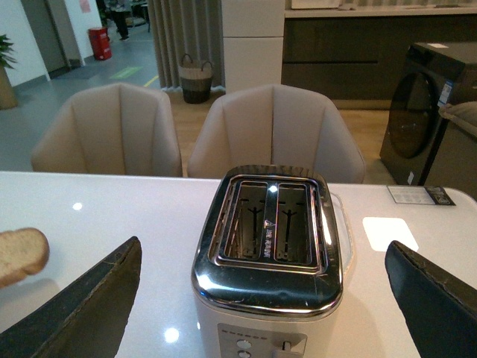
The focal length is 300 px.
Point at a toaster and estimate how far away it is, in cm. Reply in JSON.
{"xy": [267, 275], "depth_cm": 28.2}
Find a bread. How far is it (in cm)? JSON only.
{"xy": [24, 246], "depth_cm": 42.6}
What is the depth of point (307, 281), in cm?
27.8
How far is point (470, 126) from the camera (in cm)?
131.3
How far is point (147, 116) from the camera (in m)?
0.933
